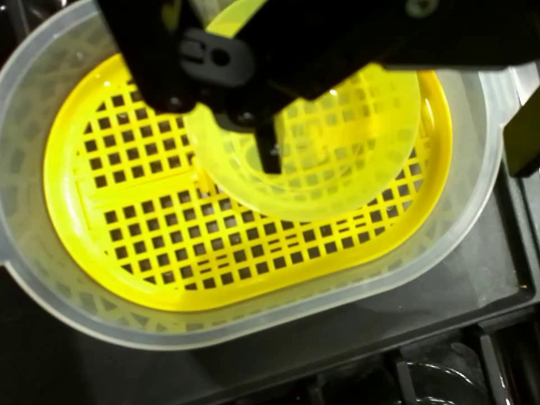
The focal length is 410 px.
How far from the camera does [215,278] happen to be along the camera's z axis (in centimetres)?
27.0

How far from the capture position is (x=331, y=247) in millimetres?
268

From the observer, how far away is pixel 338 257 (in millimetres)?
267

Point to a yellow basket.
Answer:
(64, 180)

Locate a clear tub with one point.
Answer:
(25, 124)

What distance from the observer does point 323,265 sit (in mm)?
267

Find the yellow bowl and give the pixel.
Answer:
(339,152)
